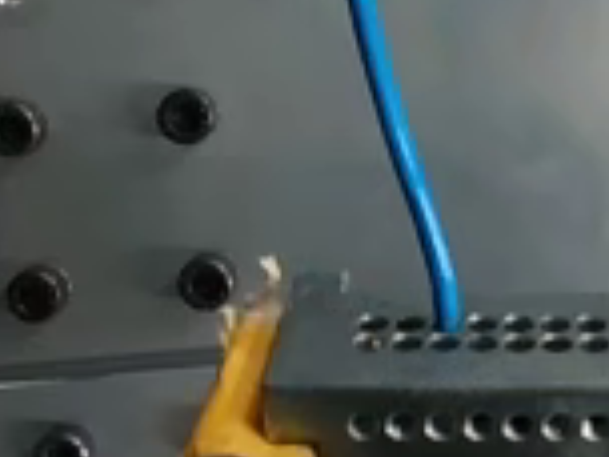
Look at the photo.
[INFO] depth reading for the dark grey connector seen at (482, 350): 115 mm.
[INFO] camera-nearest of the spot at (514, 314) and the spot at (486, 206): The spot at (514, 314).
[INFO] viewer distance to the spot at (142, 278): 225 mm.
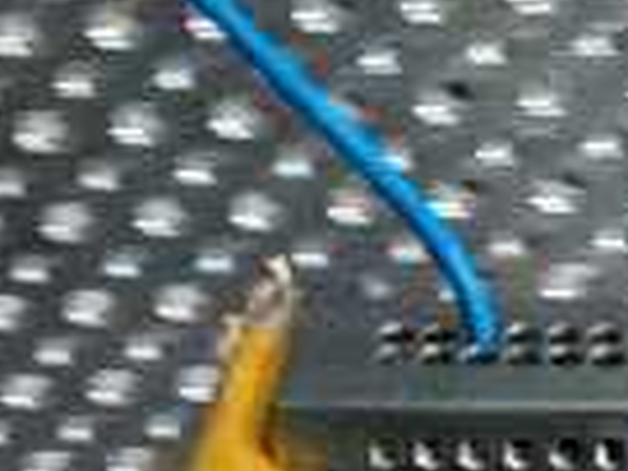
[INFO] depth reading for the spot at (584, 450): 112 mm.
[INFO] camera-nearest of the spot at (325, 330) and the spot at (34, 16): The spot at (325, 330).
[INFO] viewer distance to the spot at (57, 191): 287 mm.
